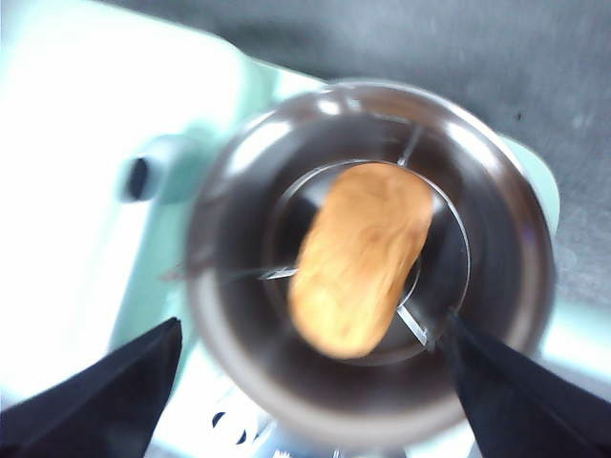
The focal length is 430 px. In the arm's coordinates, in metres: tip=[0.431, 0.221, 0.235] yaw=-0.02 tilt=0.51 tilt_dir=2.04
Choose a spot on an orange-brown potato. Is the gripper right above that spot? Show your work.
Orange-brown potato: at (363, 256)
Where the gripper would land: (354, 305)
Offset right in the picture ≈ 0.004 m
Offset up in the picture ≈ 0.022 m
Picture right, in the arm's axes = (cos(yaw), sin(yaw)) = (cos(-0.02), sin(-0.02)) = (1.000, -0.020)
Picture up, in the arm's axes = (-sin(yaw), cos(yaw)) = (0.020, 1.000)
Move = offset right × picture right + offset up × picture up = 0.004 × (1.000, -0.020) + 0.022 × (0.020, 1.000) = (0.004, 0.022) m
Goal = tip + move = (0.431, 0.221) + (0.004, 0.022) = (0.435, 0.243) m
Distance to move = √(0.004² + 0.022²) = 0.022 m
Lined up (within 0.02 m)? 0.022 ≥ 0.02, so no
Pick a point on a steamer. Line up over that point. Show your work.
Steamer: at (497, 172)
Where the gripper would land: (354, 305)
Offset right in the picture ≈ 0.056 m
Offset up in the picture ≈ 0.054 m
Picture right, in the arm's axes = (cos(yaw), sin(yaw)) = (cos(-0.02), sin(-0.02)) = (1.000, -0.020)
Picture up, in the arm's axes = (-sin(yaw), cos(yaw)) = (0.020, 1.000)
Move = offset right × picture right + offset up × picture up = 0.056 × (1.000, -0.020) + 0.054 × (0.020, 1.000) = (0.057, 0.053) m
Goal = tip + move = (0.431, 0.221) + (0.057, 0.053) = (0.488, 0.274) m
Distance to move = √(0.057² + 0.053²) = 0.078 m
Lined up before the move (within 0.02 m)? 0.078 ≥ 0.02, so no
